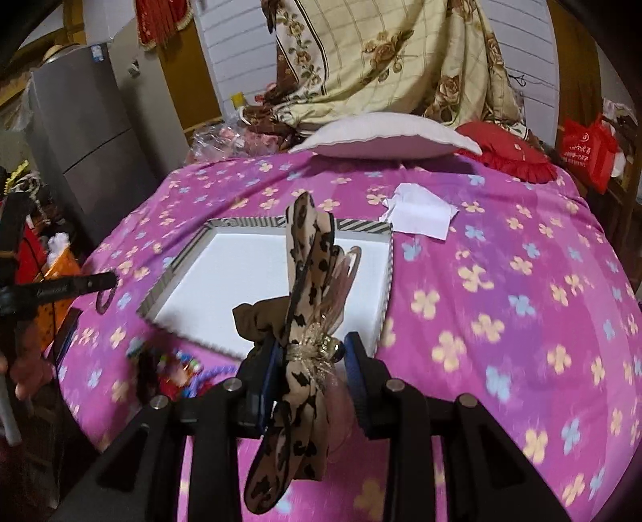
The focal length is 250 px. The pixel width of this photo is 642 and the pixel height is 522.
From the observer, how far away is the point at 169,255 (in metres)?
0.447

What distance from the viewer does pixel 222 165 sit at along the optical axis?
79.1cm

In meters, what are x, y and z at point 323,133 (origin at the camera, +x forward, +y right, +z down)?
(0.497, 0.030, -0.323)

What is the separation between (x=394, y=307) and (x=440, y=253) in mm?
119

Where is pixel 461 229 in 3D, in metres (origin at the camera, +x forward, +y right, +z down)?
(0.347, 0.252, -0.075)

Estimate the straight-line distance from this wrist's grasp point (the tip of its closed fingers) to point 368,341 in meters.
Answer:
0.138

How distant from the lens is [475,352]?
0.695 ft

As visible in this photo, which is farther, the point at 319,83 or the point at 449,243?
the point at 319,83

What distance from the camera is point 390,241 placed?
327mm

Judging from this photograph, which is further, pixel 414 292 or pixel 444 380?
pixel 414 292

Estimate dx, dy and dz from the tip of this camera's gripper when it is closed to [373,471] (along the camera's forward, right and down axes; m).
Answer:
(0.029, 0.055, 0.136)

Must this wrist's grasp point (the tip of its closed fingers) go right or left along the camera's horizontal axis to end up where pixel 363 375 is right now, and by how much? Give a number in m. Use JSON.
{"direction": "right", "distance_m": 0.018}

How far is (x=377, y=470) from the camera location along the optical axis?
0.159 meters

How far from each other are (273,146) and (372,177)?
1.638 feet

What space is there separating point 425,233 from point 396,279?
0.319ft

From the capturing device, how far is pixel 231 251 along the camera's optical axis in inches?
16.01

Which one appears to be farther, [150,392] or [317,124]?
[317,124]

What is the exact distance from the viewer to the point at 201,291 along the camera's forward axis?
1.154 ft

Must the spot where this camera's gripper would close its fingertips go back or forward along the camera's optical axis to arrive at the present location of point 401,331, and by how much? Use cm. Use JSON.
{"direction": "forward", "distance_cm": 12.0}

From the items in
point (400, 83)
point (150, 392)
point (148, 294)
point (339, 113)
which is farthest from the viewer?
point (339, 113)

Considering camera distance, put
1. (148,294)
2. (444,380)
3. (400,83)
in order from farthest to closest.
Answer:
(400,83), (148,294), (444,380)

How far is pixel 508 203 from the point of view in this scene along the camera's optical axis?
1.211ft

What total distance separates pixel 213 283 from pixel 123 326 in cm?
19.5

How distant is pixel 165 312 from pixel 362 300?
0.295 m

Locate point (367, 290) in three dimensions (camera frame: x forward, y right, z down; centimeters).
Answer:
(29.9, 7.1, 2.0)

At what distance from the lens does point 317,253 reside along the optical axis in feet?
0.371

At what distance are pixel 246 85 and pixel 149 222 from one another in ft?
2.947
